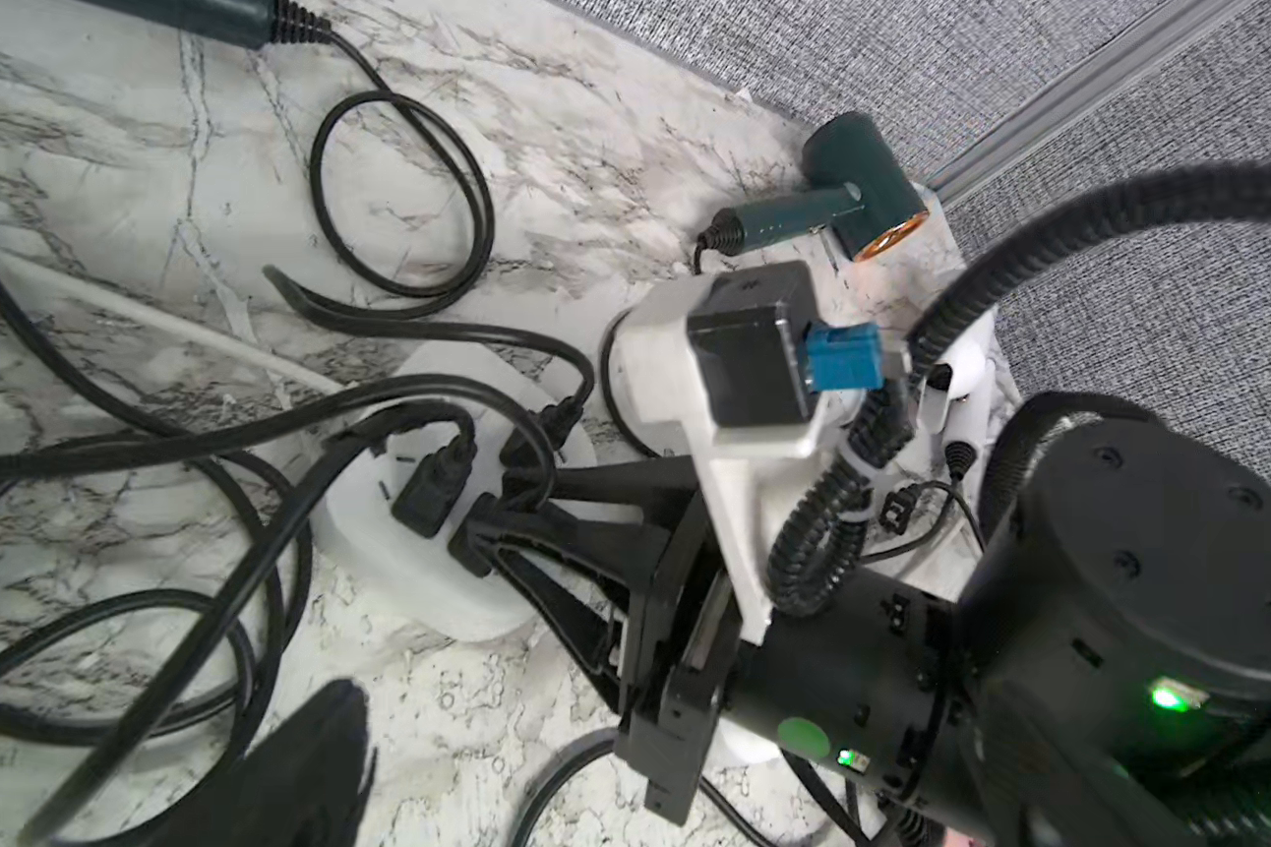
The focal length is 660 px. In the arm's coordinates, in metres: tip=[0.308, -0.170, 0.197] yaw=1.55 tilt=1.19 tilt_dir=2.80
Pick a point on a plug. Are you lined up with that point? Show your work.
Plug: pixel (440, 474)
Spot straight below the gripper: (313, 778)
Gap right in the picture ≈ 0.005 m
Gap up in the picture ≈ 0.081 m
Picture right, in the arm's axes = (cos(yaw), sin(yaw)) = (cos(1.55), sin(1.55)) = (0.021, 1.000)
Picture up, in the arm's axes = (-sin(yaw), cos(yaw)) = (-1.000, 0.021)
Move = gap right * picture right + gap up * picture up = 0.005 * (0.021, 1.000) + 0.081 * (-1.000, 0.021) = (-0.081, 0.007) m
Goal = tip + move = (0.308, -0.170) + (-0.081, 0.007) = (0.227, -0.163) m
Distance to move = sqrt((-0.081)^2 + 0.007^2) = 0.081 m
Lined up (within 0.02 m)? 0.081 >= 0.02, so no
